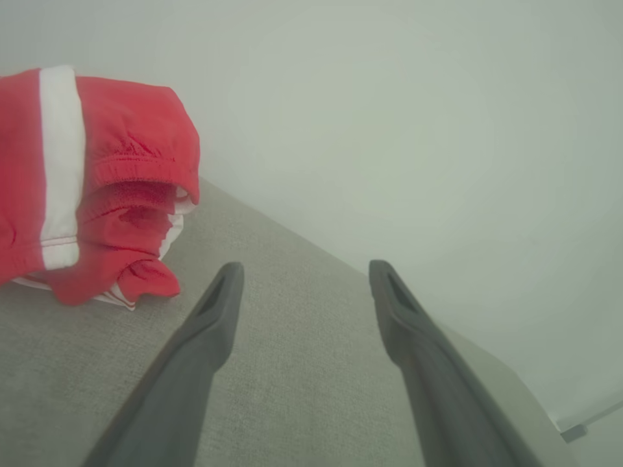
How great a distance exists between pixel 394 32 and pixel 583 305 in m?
0.93

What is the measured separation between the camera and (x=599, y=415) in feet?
3.82

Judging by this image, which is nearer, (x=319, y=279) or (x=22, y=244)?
(x=22, y=244)

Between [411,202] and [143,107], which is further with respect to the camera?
[411,202]

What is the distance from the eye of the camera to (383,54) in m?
0.56

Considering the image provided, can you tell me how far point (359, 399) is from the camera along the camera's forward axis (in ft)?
0.98

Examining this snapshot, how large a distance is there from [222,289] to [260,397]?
0.608 feet

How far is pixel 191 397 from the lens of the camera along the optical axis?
65 mm

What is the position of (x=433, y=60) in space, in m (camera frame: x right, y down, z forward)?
(0.218, -0.310, 0.575)

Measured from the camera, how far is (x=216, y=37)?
1.757 ft

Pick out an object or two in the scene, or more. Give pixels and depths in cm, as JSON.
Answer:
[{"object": "garment", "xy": [57, 181], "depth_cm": 16.4}]

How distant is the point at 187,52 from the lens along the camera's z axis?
0.54m

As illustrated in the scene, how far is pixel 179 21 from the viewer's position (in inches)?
20.49

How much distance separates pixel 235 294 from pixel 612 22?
840 millimetres

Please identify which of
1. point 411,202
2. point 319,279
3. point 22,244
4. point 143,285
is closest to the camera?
point 22,244

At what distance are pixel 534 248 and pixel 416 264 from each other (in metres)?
0.31

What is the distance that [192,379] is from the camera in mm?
67

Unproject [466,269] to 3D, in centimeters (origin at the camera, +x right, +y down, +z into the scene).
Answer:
(39.6, 9.3, 80.5)
